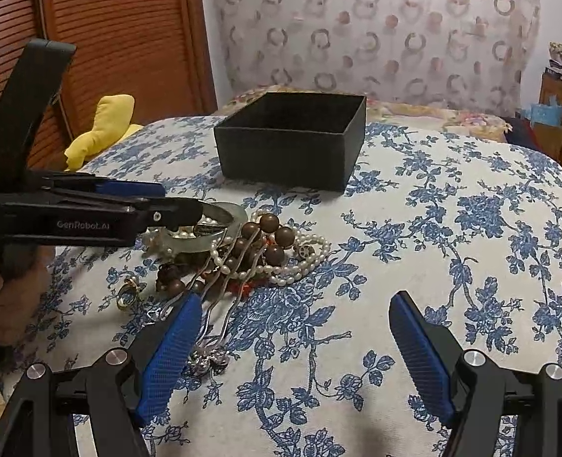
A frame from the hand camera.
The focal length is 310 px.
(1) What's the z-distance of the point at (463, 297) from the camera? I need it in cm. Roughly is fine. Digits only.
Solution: 17
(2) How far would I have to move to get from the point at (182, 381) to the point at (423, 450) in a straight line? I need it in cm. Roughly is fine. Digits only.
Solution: 13
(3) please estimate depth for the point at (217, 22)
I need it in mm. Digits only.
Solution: 1922
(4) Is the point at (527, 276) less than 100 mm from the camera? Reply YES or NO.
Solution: NO
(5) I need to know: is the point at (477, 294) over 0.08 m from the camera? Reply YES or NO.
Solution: YES
